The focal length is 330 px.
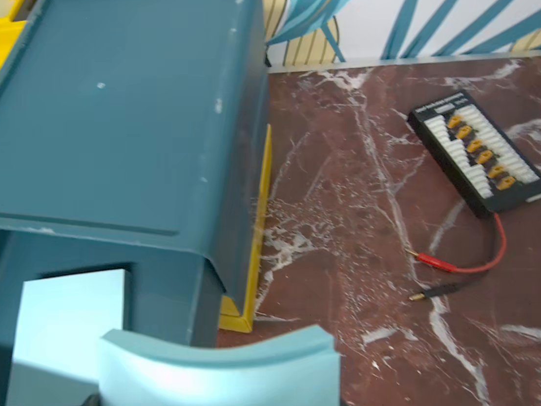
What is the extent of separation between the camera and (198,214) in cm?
15.6

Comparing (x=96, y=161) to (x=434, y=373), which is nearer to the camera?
(x=96, y=161)

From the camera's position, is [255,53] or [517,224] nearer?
[255,53]

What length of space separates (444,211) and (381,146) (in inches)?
3.99

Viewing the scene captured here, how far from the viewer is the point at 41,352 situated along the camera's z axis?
0.182 m

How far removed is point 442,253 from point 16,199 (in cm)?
38.7

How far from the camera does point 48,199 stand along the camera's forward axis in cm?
16.5

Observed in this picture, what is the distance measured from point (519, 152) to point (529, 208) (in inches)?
2.22

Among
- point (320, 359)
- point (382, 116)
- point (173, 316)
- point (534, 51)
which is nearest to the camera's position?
point (320, 359)

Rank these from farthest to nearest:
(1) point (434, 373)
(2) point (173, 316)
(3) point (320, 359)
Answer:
(1) point (434, 373), (2) point (173, 316), (3) point (320, 359)

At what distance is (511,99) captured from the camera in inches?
18.29

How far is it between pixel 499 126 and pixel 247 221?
0.371 meters

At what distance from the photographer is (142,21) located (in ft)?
0.751

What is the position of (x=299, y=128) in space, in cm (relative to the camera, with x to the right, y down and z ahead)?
(3.4, -9.3, 46.5)

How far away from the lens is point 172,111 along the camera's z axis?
19.0 cm

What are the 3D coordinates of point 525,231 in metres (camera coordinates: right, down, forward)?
(0.253, 0.029, 0.388)

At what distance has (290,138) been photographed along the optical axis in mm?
458

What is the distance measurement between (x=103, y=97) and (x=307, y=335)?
0.186 meters

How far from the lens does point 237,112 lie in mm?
190

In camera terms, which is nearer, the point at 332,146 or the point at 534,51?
the point at 332,146

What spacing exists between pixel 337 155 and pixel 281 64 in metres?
0.194

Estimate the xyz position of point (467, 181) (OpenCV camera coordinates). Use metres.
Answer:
(0.203, -0.019, 0.396)

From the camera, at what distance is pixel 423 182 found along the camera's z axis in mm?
419
